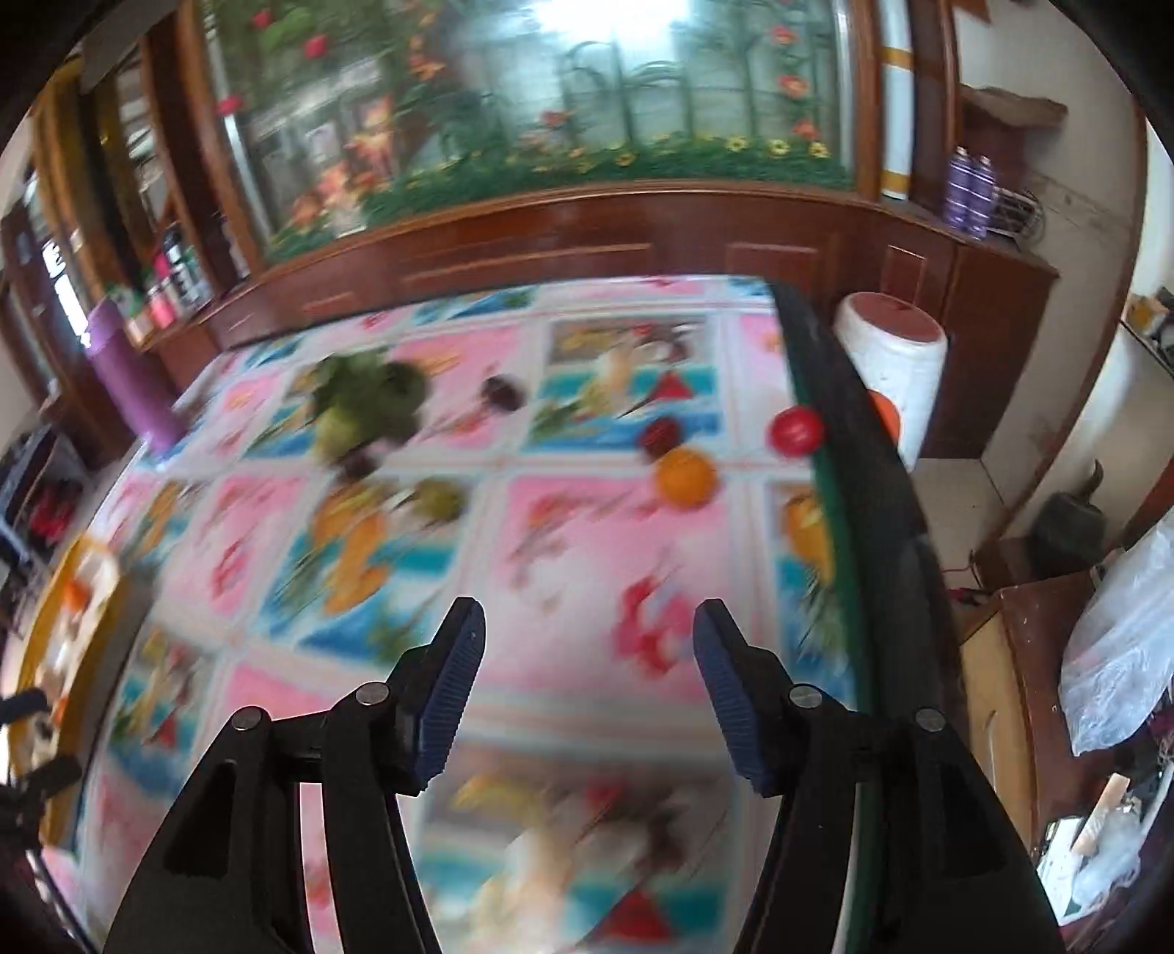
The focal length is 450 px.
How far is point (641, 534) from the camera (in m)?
0.227
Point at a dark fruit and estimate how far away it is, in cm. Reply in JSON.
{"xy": [662, 435], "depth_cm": 25.2}
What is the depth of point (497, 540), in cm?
23.7
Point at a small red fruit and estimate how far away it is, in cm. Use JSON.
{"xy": [797, 428], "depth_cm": 23.1}
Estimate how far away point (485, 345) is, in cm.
34.8
